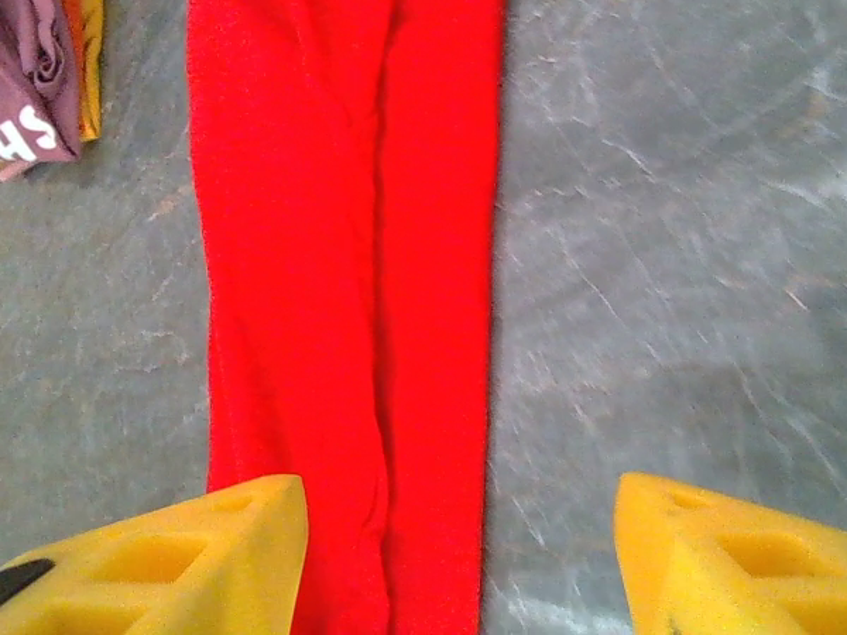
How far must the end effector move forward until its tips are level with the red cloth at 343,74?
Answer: 18.6 cm
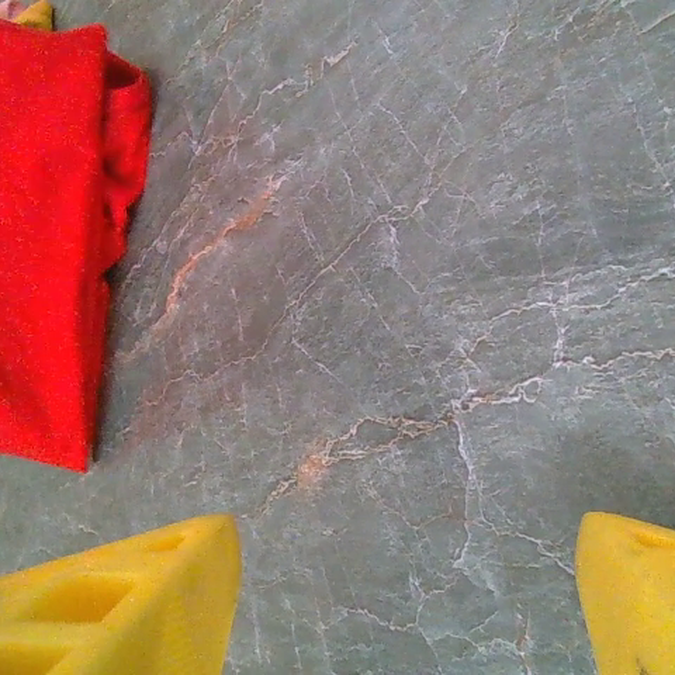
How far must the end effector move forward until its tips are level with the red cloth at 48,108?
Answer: 19.9 cm
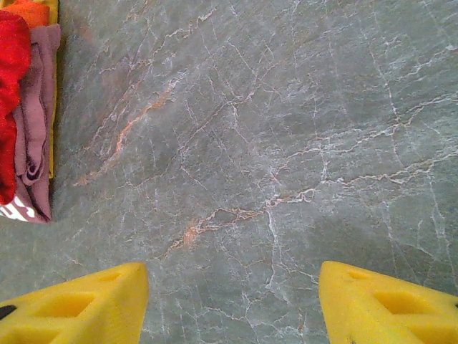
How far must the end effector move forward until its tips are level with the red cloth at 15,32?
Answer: 24.4 cm
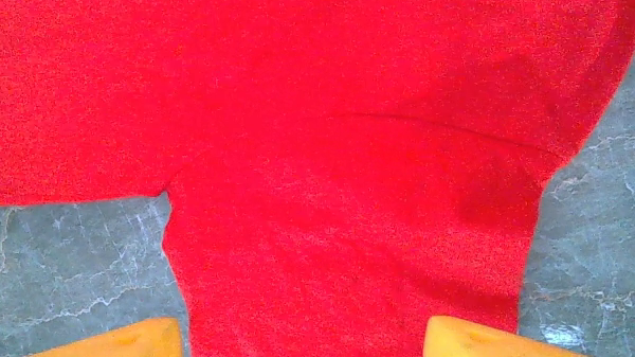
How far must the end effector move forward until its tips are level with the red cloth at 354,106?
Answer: 12.5 cm
